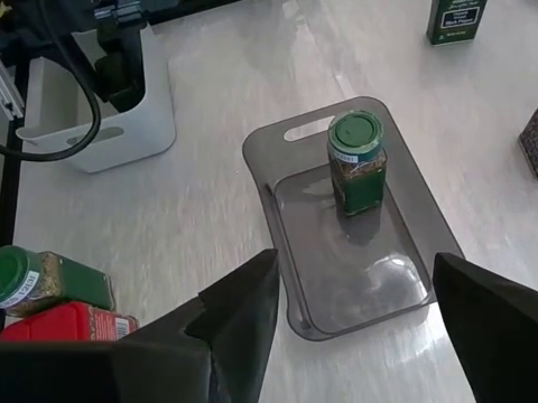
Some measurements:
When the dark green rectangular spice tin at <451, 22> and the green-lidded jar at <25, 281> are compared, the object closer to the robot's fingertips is the green-lidded jar.
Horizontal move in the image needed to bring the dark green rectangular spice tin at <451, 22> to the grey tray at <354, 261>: left.
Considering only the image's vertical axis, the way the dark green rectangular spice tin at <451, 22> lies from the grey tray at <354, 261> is up.
